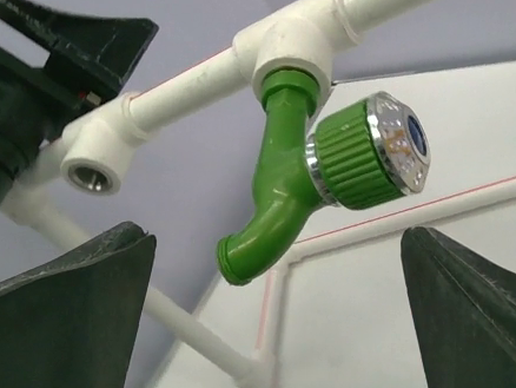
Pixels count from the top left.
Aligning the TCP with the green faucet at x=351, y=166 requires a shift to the right.
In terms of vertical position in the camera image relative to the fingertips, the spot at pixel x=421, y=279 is further down.
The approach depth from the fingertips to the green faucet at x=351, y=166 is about 28 mm.
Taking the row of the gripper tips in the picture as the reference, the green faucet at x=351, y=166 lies above it.
